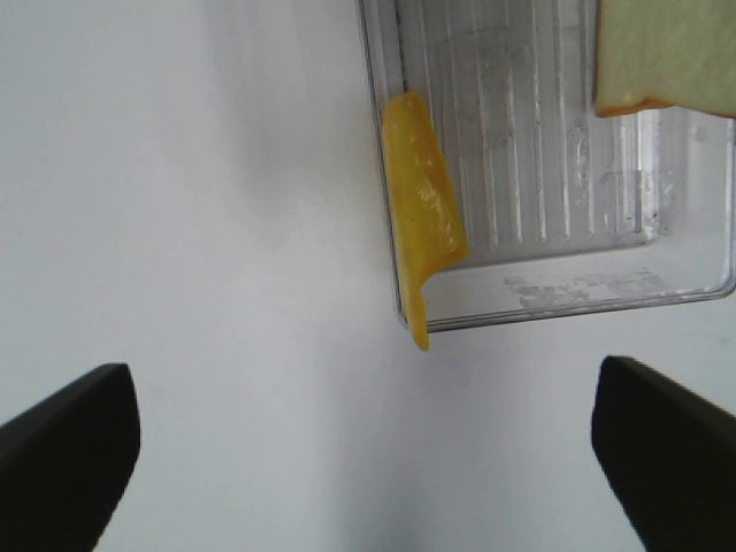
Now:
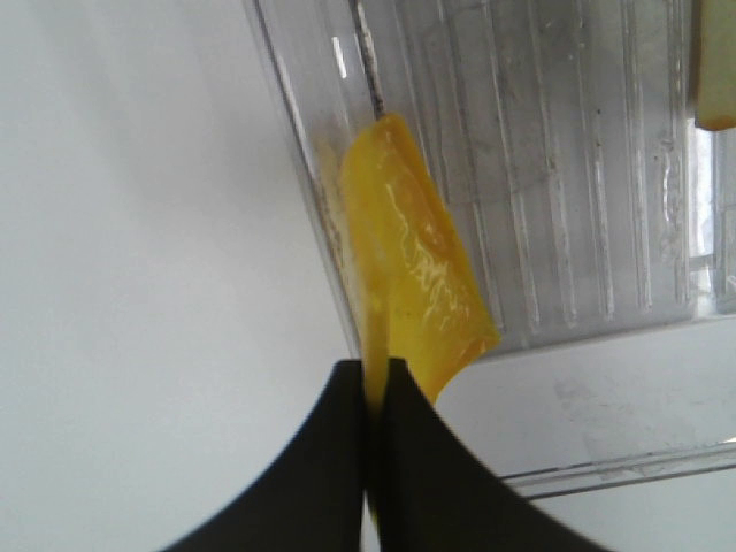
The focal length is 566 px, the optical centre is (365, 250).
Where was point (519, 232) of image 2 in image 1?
[487, 178]
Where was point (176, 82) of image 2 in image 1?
[284, 59]
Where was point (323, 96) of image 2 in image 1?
[373, 76]
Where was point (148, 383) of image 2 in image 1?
[227, 267]
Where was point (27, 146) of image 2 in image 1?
[181, 90]
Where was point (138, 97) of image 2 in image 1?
[258, 66]
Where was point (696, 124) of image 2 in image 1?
[596, 114]
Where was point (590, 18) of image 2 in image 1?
[535, 46]
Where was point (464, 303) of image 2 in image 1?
[448, 220]
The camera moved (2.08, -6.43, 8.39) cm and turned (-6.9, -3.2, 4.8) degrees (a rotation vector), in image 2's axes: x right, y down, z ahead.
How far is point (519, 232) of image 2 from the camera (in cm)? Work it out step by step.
In image 1: (487, 178)
Lens distortion: small
With the camera's turn undone = (487, 178) rotated by (6.9, 3.2, -4.8) degrees = (514, 94)
Parallax in y = 94 - 232 = -138 px
Pixels from centre = 94 - 250 = -156 px
Depth = (focal length * move down - pixels from centre * move ahead) / parallax = (566 * (-6.43) - (-156) * 8.39) / (-138) = (-3639.38 - (-1308.84)) / (-138) = -2330.54 / (-138) = 16.9 cm
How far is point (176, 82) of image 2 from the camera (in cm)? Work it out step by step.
In image 1: (284, 59)
Lens distortion: small
With the camera's turn undone = (284, 59) rotated by (6.9, 3.2, -4.8) degrees = (294, -12)
Parallax in x = 294 - 176 = 118 px
Pixels from centre = 294 - 365 = -71 px
Depth = (focal length * move right - pixels from centre * move ahead) / parallax = (566 * 2.08 - (-71) * 8.39) / 118 = (1177.28 - (-595.69)) / 118 = 1772.97 / 118 = 15.0 cm
